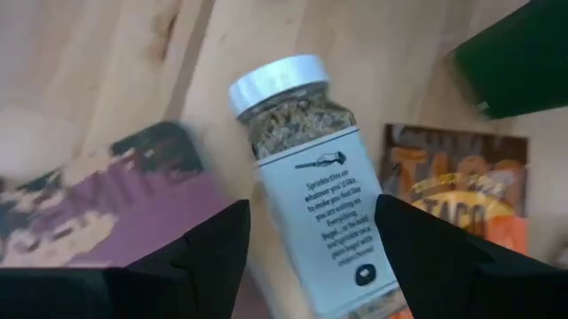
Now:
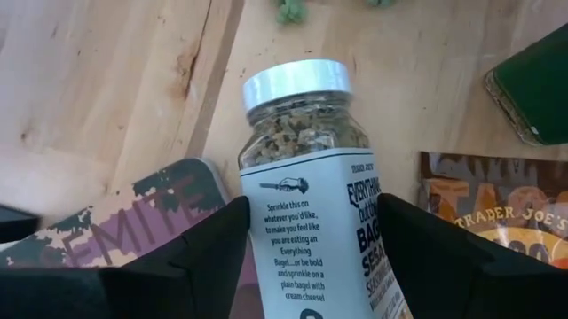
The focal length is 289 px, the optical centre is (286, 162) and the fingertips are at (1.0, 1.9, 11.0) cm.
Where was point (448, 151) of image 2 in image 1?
[412, 121]
